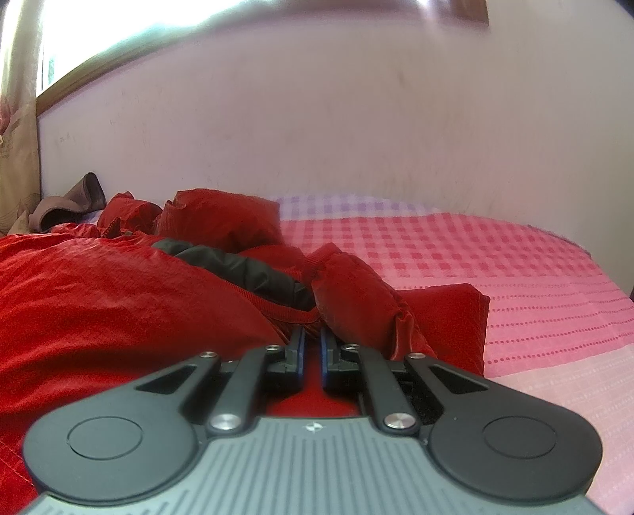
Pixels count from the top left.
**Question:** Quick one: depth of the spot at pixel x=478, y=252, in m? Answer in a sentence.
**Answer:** In this image, the depth of the spot at pixel x=478, y=252 is roughly 0.312 metres.

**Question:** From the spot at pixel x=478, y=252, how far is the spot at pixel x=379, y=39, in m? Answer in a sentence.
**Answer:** The distance of the spot at pixel x=478, y=252 from the spot at pixel x=379, y=39 is about 0.343 metres.

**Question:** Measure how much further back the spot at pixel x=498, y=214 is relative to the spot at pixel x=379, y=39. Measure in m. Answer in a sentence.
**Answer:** From the viewpoint, the spot at pixel x=498, y=214 is farther than the spot at pixel x=379, y=39 by approximately 0.065 metres.

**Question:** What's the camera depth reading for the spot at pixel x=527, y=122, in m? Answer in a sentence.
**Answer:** From the lens, the spot at pixel x=527, y=122 is about 0.339 metres away.

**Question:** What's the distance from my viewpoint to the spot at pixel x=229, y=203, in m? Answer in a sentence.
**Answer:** The range from the camera to the spot at pixel x=229, y=203 is 0.233 metres.

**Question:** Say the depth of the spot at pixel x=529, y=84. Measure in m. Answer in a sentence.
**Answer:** From the lens, the spot at pixel x=529, y=84 is about 0.310 metres away.

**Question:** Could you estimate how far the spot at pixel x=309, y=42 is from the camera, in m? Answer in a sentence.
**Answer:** The spot at pixel x=309, y=42 has a depth from the camera of 0.359 metres.

